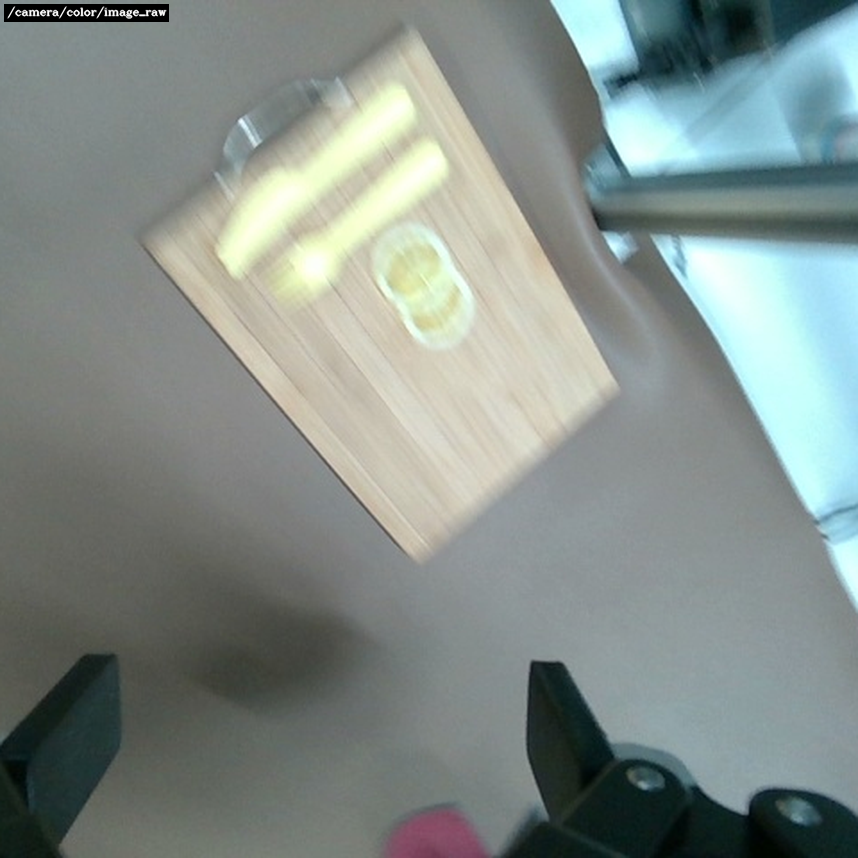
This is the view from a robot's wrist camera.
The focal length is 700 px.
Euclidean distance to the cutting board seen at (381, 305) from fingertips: 39 cm
